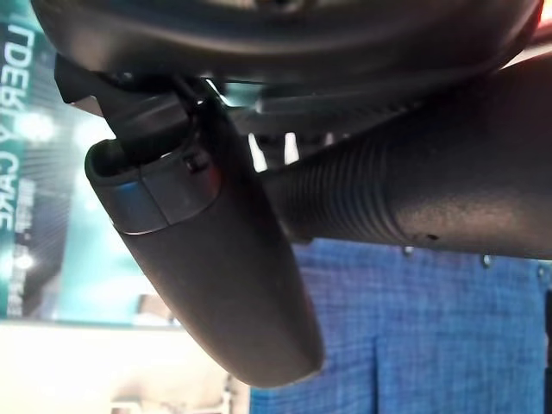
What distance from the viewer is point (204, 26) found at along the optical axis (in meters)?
0.043

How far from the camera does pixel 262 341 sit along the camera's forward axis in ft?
0.243

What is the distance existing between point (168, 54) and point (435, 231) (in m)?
0.063

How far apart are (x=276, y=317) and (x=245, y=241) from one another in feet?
0.081

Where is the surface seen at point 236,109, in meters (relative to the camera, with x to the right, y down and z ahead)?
(-0.010, -0.029, 0.072)

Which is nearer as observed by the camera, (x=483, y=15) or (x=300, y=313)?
(x=483, y=15)

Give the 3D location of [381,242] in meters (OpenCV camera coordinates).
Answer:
(0.029, 0.008, 0.070)

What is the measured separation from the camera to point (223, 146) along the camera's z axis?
0.061 meters

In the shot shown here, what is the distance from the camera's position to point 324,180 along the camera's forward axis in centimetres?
7.2

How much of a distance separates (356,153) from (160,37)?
0.048 m

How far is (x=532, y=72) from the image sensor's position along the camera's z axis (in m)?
0.045

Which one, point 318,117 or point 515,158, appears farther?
point 318,117

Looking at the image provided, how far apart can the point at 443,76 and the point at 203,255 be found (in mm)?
66

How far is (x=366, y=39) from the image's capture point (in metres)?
0.046

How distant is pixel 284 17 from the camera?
4.3cm

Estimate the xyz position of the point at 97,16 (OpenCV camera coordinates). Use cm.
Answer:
(-2.8, -3.2, 4.2)

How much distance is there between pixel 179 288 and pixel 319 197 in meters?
0.045

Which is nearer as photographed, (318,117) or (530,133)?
(530,133)

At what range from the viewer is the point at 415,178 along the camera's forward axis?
0.182 feet

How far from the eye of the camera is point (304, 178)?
7.9 cm

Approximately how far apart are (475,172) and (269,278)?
0.050m
